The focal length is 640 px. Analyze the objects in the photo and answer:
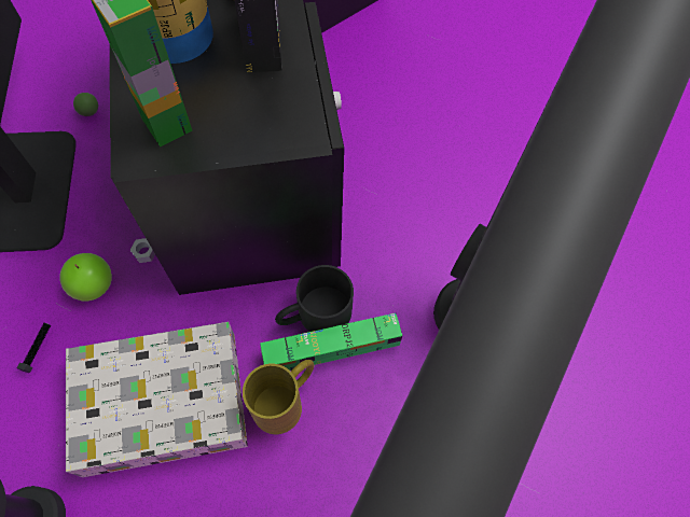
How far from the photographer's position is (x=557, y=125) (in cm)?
29.1

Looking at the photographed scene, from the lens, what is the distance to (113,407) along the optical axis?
82.2 cm

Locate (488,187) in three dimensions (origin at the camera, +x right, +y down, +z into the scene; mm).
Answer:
(236, -116, 1047)

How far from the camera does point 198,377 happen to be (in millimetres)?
841

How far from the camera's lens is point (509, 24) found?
120.2 cm

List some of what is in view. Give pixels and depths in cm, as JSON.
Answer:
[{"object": "mug", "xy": [320, 299], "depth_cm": 95.3}, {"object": "box", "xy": [334, 343], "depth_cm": 88.1}]

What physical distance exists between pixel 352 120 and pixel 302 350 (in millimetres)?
435

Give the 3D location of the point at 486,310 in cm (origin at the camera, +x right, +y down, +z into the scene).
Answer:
(5.9, 2.2, 26.5)

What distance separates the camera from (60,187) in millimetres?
1019

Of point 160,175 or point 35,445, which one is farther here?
point 35,445

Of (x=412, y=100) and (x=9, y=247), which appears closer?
(x=9, y=247)

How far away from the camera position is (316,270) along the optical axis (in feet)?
2.959

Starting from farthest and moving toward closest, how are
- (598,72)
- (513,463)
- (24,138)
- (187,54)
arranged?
(24,138) > (187,54) > (598,72) > (513,463)

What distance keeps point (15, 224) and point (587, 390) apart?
2.930 feet

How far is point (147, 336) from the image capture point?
863 millimetres

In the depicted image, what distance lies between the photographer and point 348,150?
1073mm

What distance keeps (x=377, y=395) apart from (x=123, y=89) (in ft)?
1.696

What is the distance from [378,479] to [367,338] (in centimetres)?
62.7
